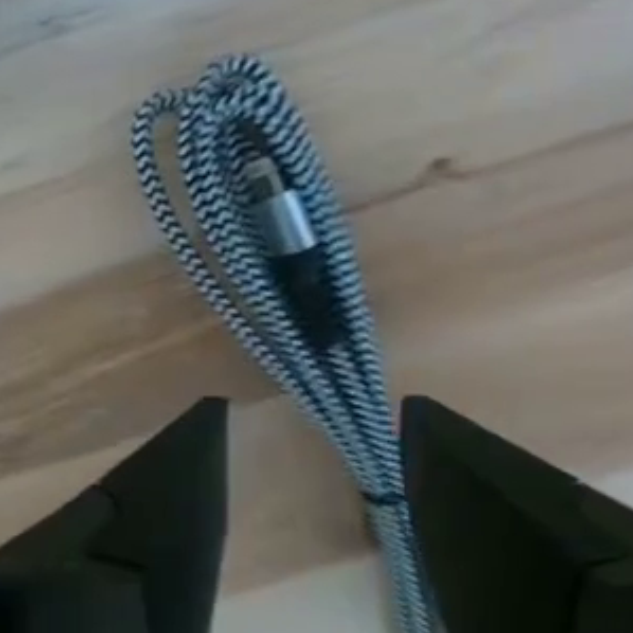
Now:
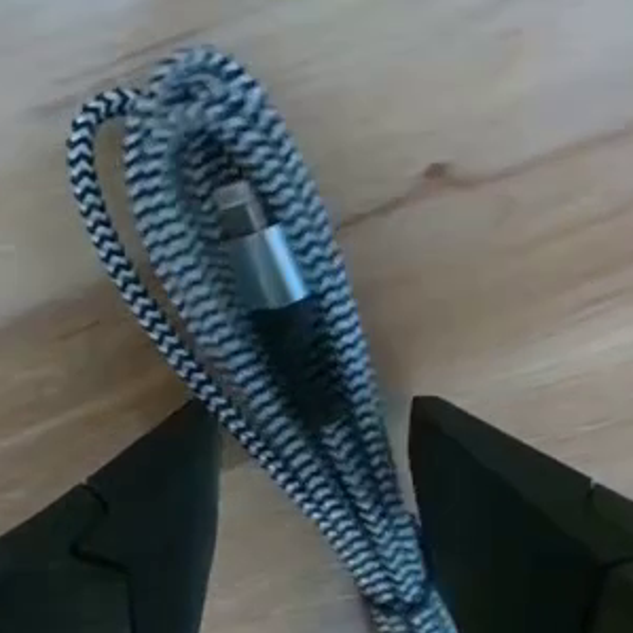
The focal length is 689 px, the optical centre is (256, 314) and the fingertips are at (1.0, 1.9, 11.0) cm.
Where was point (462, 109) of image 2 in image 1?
[461, 117]
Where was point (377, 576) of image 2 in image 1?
[375, 473]
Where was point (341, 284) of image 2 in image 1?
[344, 236]
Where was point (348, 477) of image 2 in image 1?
[350, 389]
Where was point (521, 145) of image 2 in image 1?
[516, 142]
